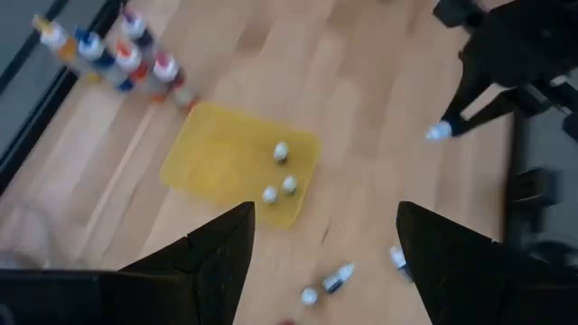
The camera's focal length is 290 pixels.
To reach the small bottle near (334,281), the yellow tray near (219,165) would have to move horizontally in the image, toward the right.
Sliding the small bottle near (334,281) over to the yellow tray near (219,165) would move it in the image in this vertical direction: up.
